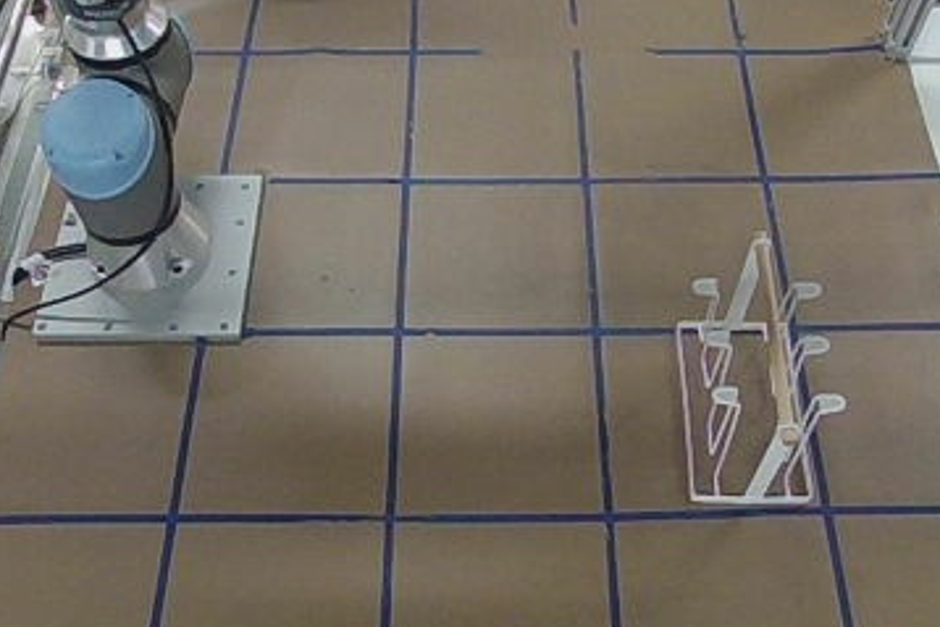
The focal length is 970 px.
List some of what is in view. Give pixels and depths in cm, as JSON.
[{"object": "white wire cup rack", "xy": [749, 423], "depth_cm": 111.5}]
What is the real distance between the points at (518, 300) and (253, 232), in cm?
35.6
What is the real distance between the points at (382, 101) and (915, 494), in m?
0.865
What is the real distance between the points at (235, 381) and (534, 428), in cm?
35.9
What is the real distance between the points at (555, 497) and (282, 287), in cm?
43.9
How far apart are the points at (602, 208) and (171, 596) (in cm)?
70.7
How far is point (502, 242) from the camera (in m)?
1.249
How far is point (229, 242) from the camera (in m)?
1.228
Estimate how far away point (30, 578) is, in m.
1.030
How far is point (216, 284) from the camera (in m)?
1.202
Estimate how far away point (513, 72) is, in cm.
139.7
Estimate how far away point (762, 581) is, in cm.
102.4
